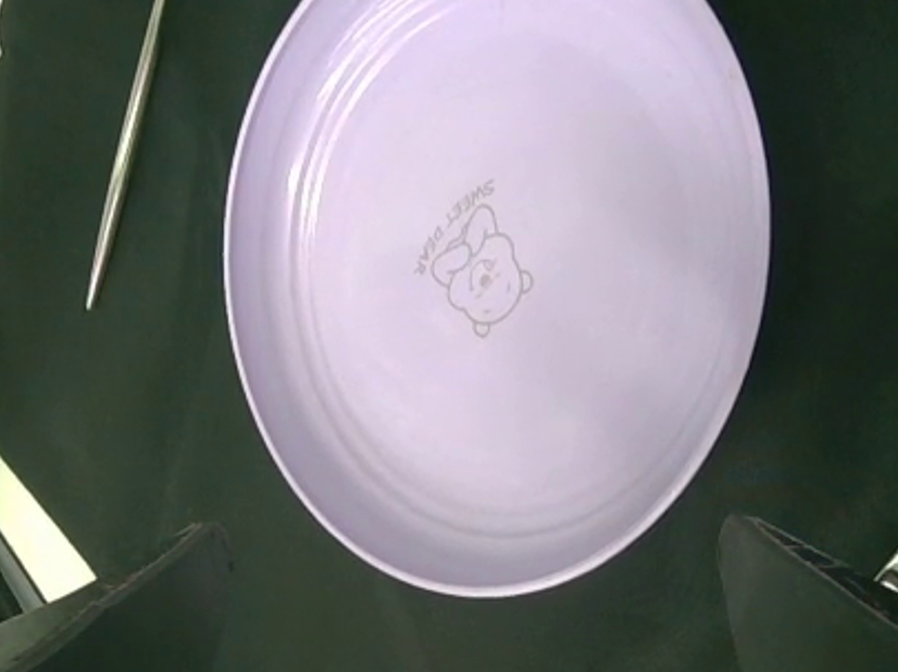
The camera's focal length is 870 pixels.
- Exercise: find the lateral displacement from the fingertips to the fork handle located at [158, 3]. Measure in m. Roughly is fine.
- Something like 0.14 meters left.
- Along the line the hand is pointing, how far ahead of the fingertips does the fork handle located at [158, 3] lie (m)? Roughly is fine.
- Roughly 0.31 meters ahead of the tips.
- The distance from the gripper fingertips to the purple plate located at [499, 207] is what (m)? Roughly is fine.
- 0.16 meters, roughly.
